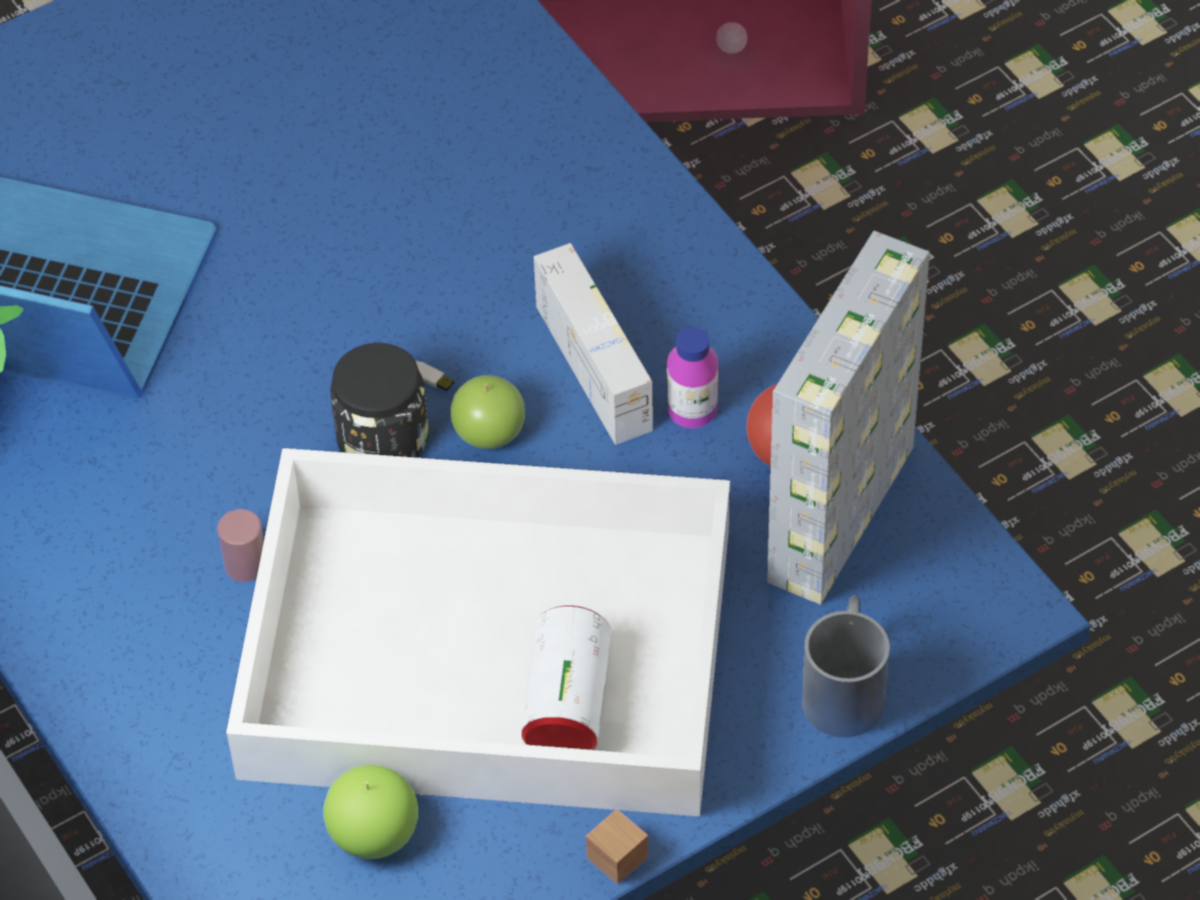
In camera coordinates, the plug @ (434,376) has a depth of 3.28 m.
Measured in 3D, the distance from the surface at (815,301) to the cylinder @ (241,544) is 1.35 m.
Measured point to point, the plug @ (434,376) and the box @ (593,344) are 0.17 m apart.
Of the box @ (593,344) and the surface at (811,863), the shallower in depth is the box @ (593,344).
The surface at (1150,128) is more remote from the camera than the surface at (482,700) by 1.38 m.
